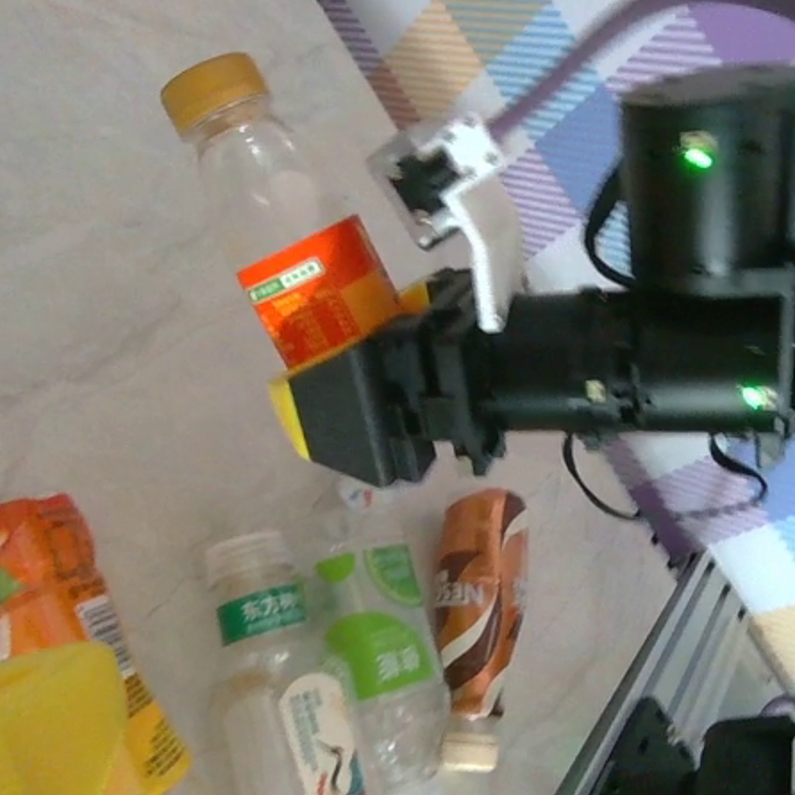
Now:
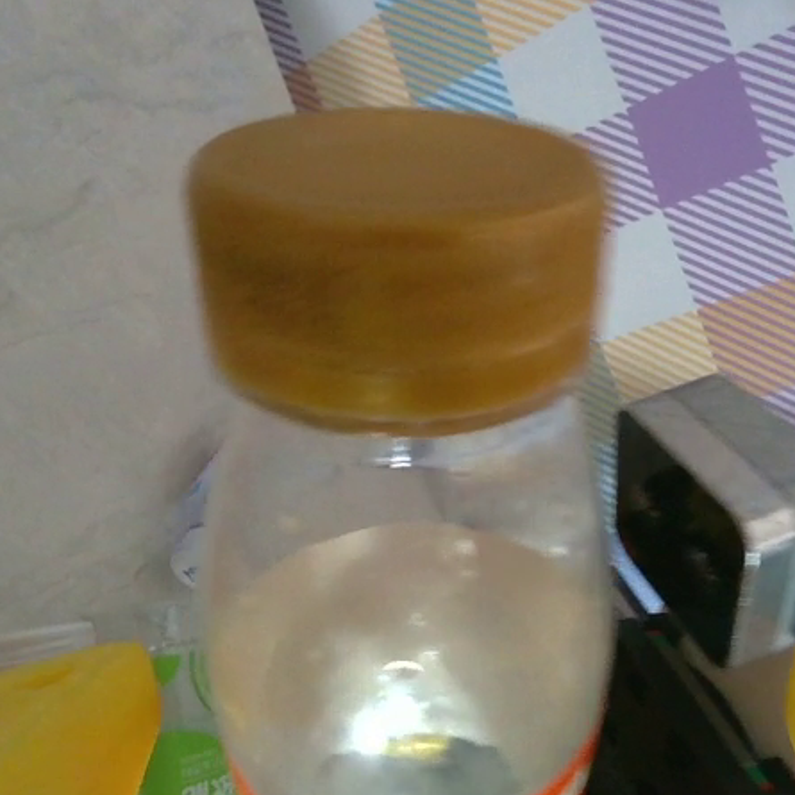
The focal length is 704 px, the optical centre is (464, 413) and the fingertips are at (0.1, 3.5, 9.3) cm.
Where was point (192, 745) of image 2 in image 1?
[376, 624]
